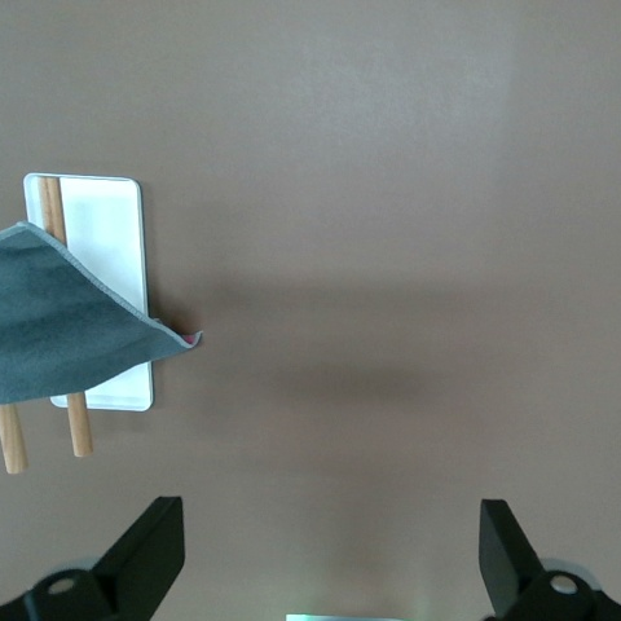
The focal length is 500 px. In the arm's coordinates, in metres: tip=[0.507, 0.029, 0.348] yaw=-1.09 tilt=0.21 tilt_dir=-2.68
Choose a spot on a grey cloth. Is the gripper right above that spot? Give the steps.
Grey cloth: pixel (39, 329)
Going straight down, the gripper lands at: (356, 273)
Error right in the picture: about -0.243 m
Error up in the picture: about -0.011 m
Picture right, in the arm's axes = (cos(yaw), sin(yaw)) = (cos(-1.09), sin(-1.09)) = (0.462, -0.887)
Picture up, in the arm's axes = (-sin(yaw), cos(yaw)) = (0.887, 0.462)
Move = error right * picture right + error up * picture up = -0.243 * (0.462, -0.887) + (-0.011) * (0.887, 0.462) = (-0.122, 0.210) m
Goal = tip + move = (0.507, 0.029) + (-0.122, 0.210) = (0.385, 0.239) m
Distance to move = sqrt((-0.122)^2 + 0.210^2) = 0.243 m
Lined up (within 0.02 m)? 0.243 >= 0.02, so no
